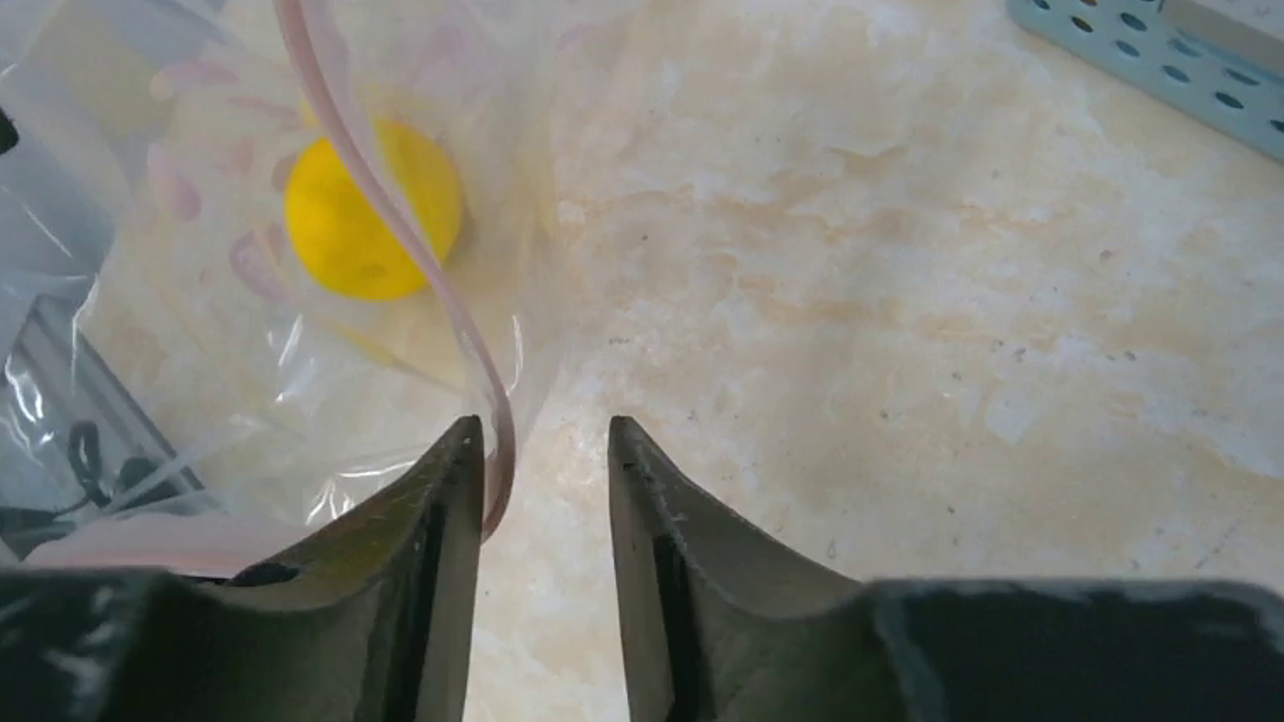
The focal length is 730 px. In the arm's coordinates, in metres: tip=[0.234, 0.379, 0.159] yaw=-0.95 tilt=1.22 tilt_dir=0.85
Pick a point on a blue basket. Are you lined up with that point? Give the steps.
Blue basket: at (1161, 5)
Spot straight below the gripper: (756, 481)
Gap right in the image: about 0.125 m
Gap up in the image: about 0.095 m
Image right, in the arm's axes = (cos(yaw), sin(yaw)) = (cos(-0.95), sin(-0.95)) = (0.582, -0.813)
Image up, in the arm's axes = (-sin(yaw), cos(yaw)) = (0.813, 0.582)
Move = gap right * image right + gap up * image up = 0.125 * (0.582, -0.813) + 0.095 * (0.813, 0.582) = (0.150, -0.046) m
Target = tip + move = (0.234, 0.379) + (0.150, -0.046) = (0.384, 0.333) m
Distance to move = sqrt(0.150^2 + (-0.046)^2) = 0.157 m
Lined up (within 0.02 m)? 0.157 >= 0.02, so no
